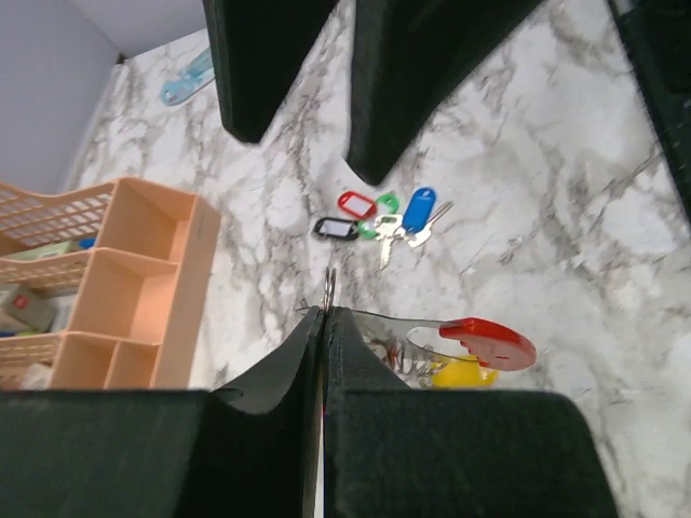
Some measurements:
estimated depth of the point at (583, 324)	12 inches
the point at (457, 98) depth from viewpoint	17 inches
farther one between the point at (632, 428) and the point at (649, 155)	The point at (649, 155)
closer: the point at (458, 67) or the point at (314, 221)	The point at (458, 67)
the point at (269, 213) camera depth	18 inches
